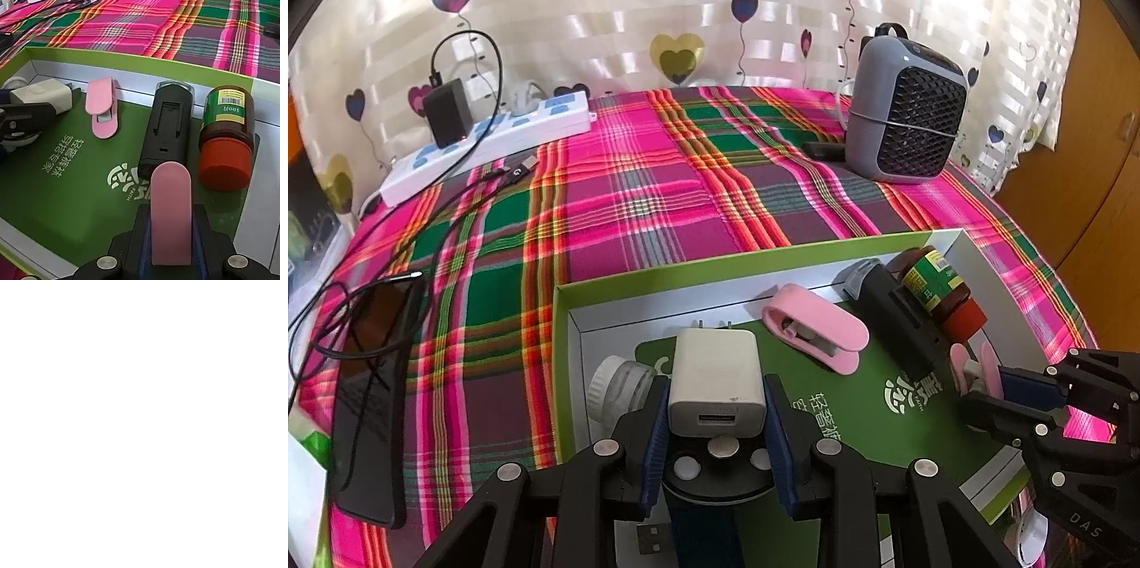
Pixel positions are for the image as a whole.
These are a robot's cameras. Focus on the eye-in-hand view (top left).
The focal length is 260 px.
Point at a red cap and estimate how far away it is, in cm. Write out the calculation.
Pixel: (225, 165)
Edge pixels: (198, 163), (251, 165)
Span in the image = sqrt((251 - 198)**2 + (165 - 163)**2) = 53 px
Real span ~ 2.6 cm
Depth = focal length * real span / span in the image = 260 * 2.6 / 53 = 12.8 cm
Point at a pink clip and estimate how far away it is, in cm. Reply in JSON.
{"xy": [171, 215], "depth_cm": 10.8}
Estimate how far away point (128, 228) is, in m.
0.133
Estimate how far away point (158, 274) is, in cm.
11.7
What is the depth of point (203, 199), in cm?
14.0
